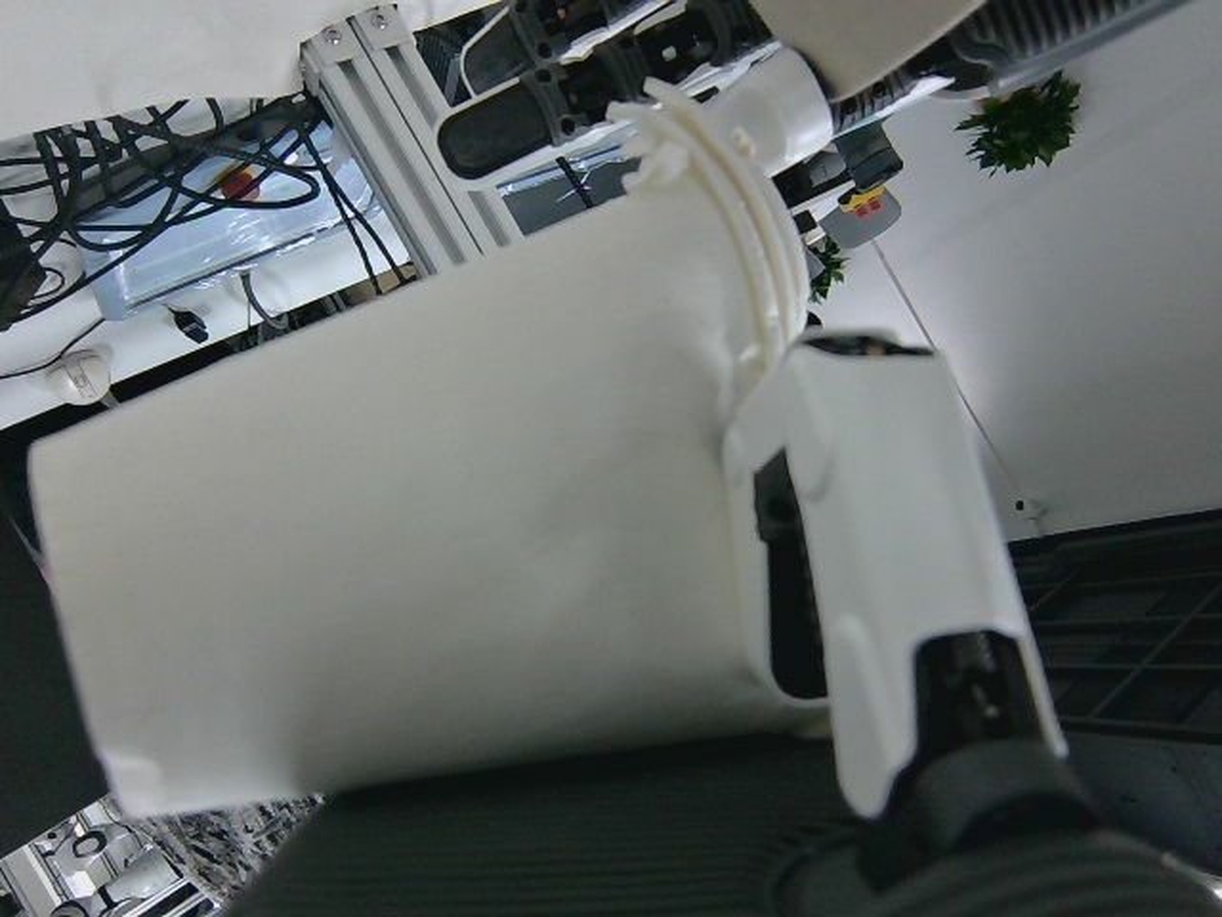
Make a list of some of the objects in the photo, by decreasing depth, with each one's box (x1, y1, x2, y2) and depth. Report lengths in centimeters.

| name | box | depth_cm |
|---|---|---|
| black cable | [168, 308, 210, 344] | 102.2 |
| white power plug | [46, 352, 111, 405] | 96.1 |
| clear plastic box | [78, 124, 380, 321] | 82.5 |

